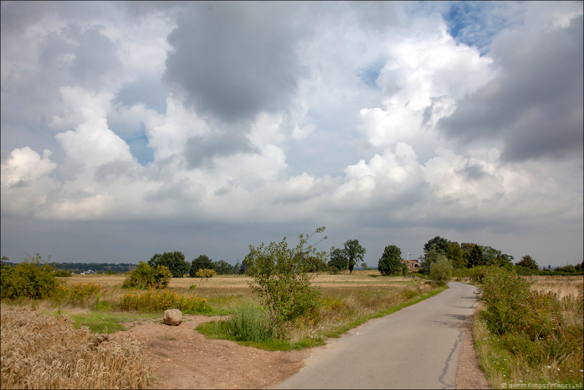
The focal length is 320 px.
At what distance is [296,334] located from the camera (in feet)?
34.7

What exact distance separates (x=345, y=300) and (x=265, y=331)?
1018 centimetres

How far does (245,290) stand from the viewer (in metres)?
34.7

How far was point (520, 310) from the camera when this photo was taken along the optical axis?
10.6 metres

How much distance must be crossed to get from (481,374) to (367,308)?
12.4 m

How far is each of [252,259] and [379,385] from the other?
19.3 ft

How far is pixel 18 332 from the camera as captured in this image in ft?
18.3

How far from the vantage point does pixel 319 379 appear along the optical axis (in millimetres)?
6477

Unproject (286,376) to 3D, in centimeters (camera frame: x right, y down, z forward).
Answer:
(-11, 392, 685)

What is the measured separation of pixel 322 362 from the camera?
785 cm

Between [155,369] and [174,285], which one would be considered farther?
[174,285]

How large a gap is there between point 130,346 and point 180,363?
1.62 m

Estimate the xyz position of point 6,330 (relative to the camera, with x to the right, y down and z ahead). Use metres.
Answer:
(-4.92, 2.34, 5.47)

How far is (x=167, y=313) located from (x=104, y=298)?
7.72m

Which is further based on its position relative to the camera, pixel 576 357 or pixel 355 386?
pixel 576 357

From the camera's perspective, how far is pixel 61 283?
52.0ft

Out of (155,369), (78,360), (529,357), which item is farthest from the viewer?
(529,357)

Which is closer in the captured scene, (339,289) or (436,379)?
(436,379)

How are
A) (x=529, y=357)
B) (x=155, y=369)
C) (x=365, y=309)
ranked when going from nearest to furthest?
(x=155, y=369)
(x=529, y=357)
(x=365, y=309)

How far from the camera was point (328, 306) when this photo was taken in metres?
16.3

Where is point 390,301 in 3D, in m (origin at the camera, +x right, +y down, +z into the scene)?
(7.18, 7.74, 23.03)

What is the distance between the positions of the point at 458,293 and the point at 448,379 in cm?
3309

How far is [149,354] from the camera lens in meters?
7.79
